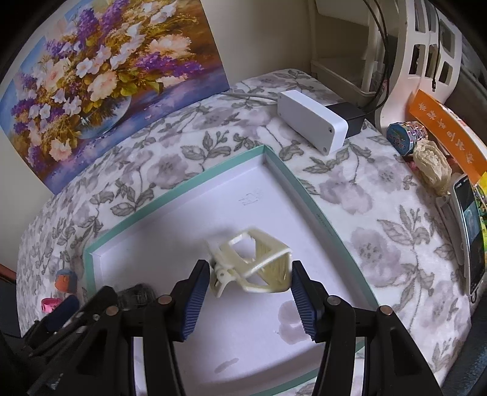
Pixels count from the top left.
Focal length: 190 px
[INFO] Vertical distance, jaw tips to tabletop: 0.053 m
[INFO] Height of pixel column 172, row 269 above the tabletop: 0.000 m
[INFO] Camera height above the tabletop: 0.184 m
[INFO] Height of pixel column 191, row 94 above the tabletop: 0.023 m
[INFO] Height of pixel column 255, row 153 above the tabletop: 0.023 m
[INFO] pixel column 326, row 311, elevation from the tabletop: 0.097 m
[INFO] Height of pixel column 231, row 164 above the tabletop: 0.023 m
